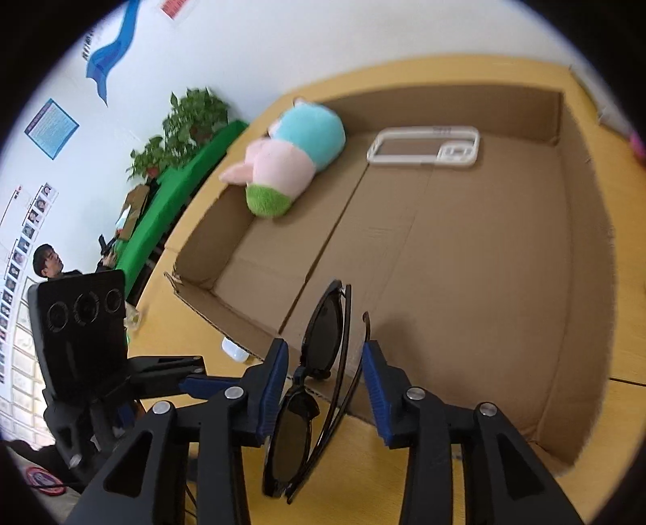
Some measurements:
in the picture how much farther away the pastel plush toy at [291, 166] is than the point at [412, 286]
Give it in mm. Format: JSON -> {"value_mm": 87}
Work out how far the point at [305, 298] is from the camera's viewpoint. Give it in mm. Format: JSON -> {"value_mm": 264}
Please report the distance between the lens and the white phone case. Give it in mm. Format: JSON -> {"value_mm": 268}
